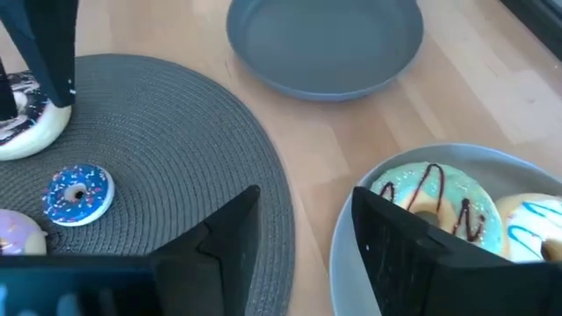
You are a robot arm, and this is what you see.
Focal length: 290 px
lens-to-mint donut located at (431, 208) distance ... 18.6 centimeters
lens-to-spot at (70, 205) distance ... 20.7 centimeters
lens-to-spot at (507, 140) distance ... 23.9 centimeters
